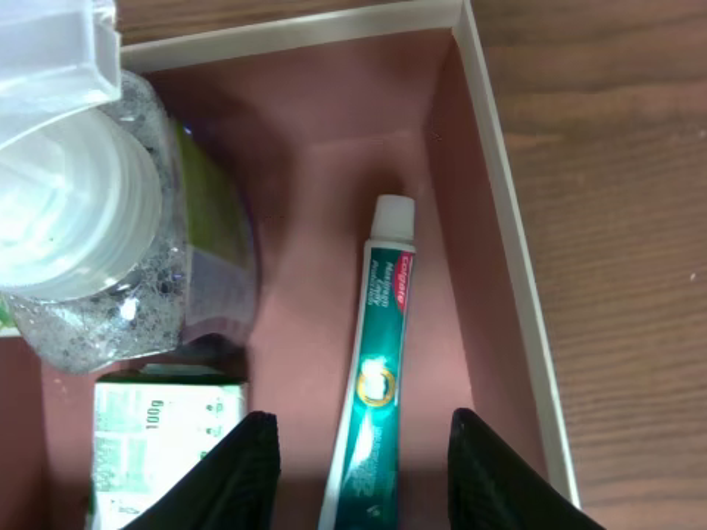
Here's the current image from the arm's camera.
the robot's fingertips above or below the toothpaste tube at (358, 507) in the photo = Above
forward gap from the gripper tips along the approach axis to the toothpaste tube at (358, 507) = 2 inches
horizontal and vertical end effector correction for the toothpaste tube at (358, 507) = Right 0 inches; down 4 inches
